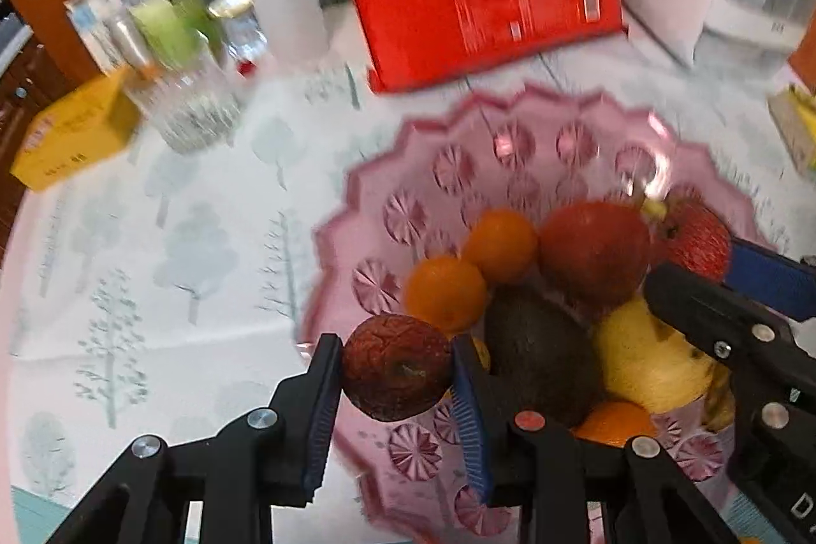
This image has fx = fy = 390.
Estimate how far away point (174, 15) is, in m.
0.294
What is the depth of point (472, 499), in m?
0.150
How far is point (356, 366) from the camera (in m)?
0.105
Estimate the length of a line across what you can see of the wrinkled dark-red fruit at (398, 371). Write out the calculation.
True size ≈ 3.1 cm
Opposite edges: (398, 314), (398, 421)
Size in the image = 421 - 314 = 107 px
